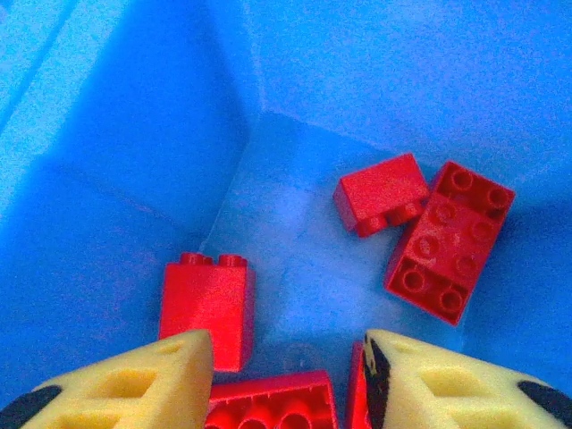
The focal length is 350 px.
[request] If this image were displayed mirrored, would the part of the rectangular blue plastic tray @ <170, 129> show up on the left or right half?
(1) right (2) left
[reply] 1
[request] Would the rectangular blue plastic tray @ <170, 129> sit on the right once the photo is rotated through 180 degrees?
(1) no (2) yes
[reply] 2
